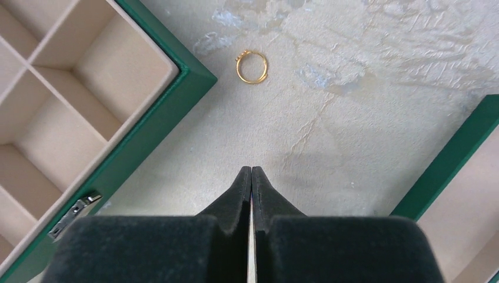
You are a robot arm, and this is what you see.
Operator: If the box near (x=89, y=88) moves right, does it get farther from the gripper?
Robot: No
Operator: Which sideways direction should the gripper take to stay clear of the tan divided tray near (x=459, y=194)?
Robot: Left
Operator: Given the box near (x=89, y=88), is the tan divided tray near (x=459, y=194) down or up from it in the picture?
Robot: Down
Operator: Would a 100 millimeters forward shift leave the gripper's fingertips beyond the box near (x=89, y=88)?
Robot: Yes
